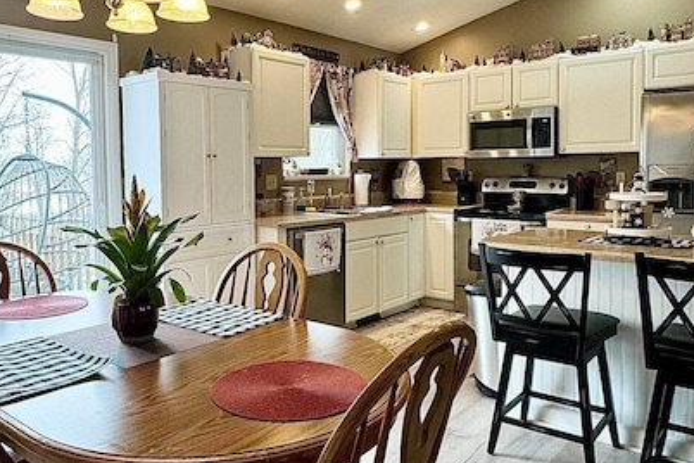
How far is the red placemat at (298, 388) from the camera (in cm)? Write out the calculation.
Opposite edges: (212, 391), (362, 391)
True size: about 37.0 cm
Apparent size = 362 - 212 = 150 px
Focal length: about 610 px
Distance = focal length * true size / apparent size = 610 * 37.0 / 150 = 150.5 cm
